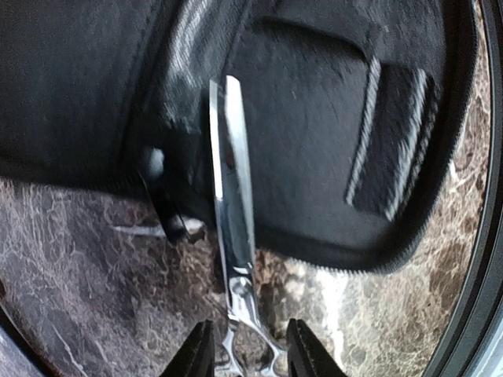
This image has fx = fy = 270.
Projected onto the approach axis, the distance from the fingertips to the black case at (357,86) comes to 4 centimetres.
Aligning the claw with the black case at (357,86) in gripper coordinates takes 4 centimetres right and 9 centimetres up.
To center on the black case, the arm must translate right.
